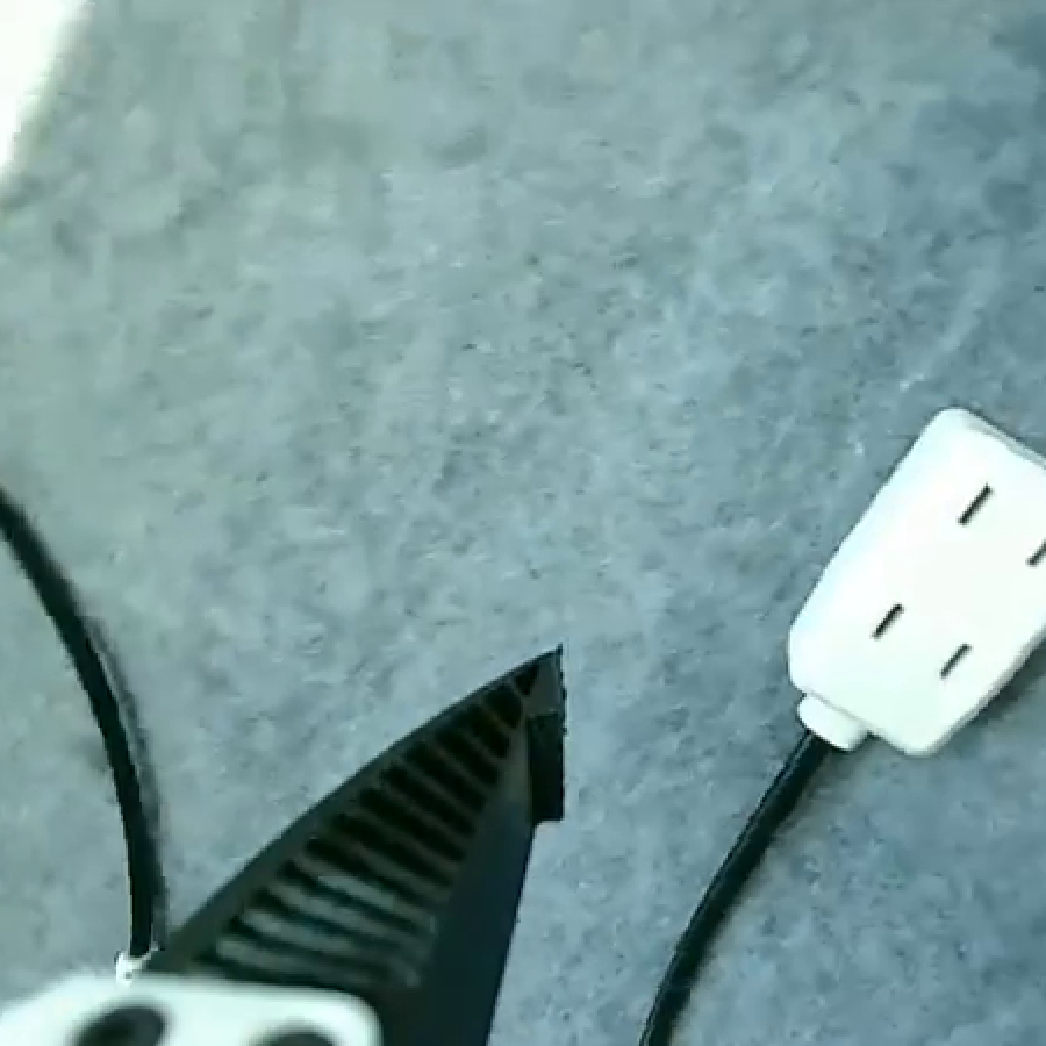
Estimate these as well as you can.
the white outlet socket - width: 0.03 m.
